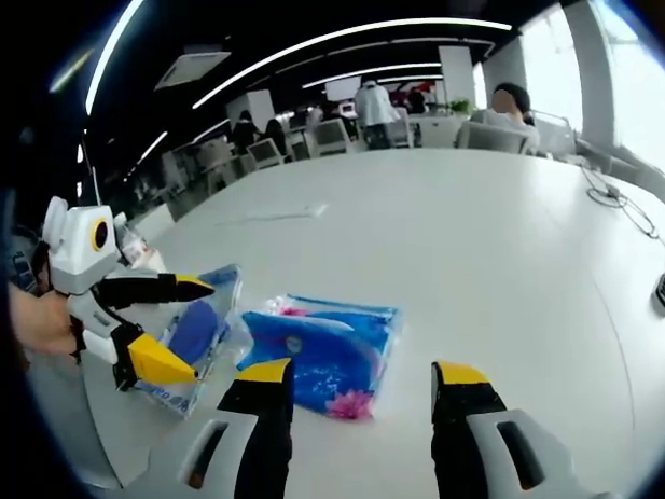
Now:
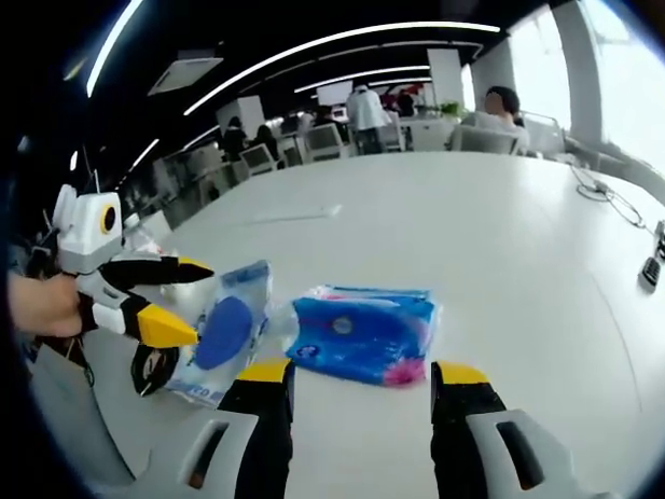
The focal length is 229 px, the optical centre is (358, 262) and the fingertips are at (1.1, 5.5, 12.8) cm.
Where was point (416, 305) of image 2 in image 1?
[370, 331]
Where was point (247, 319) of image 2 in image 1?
[213, 324]
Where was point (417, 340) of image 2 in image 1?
[369, 370]
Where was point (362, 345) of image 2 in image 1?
[312, 368]
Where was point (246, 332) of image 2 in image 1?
[209, 338]
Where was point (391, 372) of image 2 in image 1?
[337, 404]
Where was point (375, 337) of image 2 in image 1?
[325, 362]
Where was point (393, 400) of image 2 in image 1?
[339, 434]
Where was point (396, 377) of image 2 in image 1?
[341, 411]
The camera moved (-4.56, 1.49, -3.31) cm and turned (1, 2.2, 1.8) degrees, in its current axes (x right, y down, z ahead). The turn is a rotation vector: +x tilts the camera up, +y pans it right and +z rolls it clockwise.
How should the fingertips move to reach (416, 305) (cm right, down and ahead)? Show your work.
Match in image 1: (370, 331)
Lens distortion: small
Without the rotation = (370, 331) rotated by (-1, -2.2, -1.8) degrees = (363, 335)
Disparity in x = 363 - 416 = -53 px
Pixels from centre = 363 - 358 = 5 px
Depth = (focal length * move right - pixels from centre * move ahead) / disparity = (229 * (-4.56) - 5 * (-3.31)) / (-53) = (-1044.24 - (-16.55)) / (-53) = -1027.69 / (-53) = 19.4 cm
Right of the camera ≈ 5.1 cm
Down from the camera ≈ 3.7 cm
From the fingertips = (right, down, depth) - fingertips = (5.1, 3.7, 19.4) - (1.1, 5.5, 12.8) = (4.0, -1.8, 6.6) cm
Between the fingers? no
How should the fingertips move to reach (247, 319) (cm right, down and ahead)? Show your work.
Match in image 1: (213, 324)
Lens distortion: too large to triangulate
Estimated depth ≈ 24.6 cm
Right of the camera ≈ -13.4 cm
Down from the camera ≈ 6.8 cm
From the fingertips = (right, down, depth) - fingertips = (-13.4, 6.8, 24.6) - (1.1, 5.5, 12.8) = (-14.5, 1.3, 11.8) cm
Between the fingers? no
